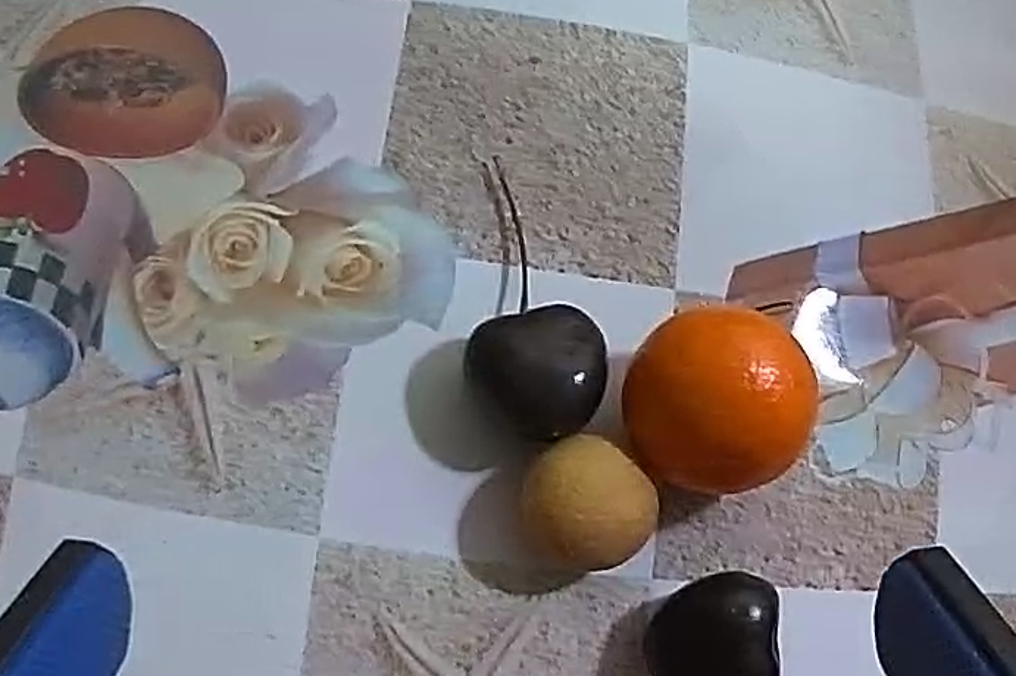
To pick up the orange @ [719, 400], how wide is it across?
=> Probably around 3.6 cm.
Based on this photo, what's the distance between the orange @ [719, 400] and the dark cherry @ [712, 645]?
=> It's about 4.6 cm.
Estimate how far from the lens the orange @ [719, 400] is.
=> 15.4 cm from the camera.
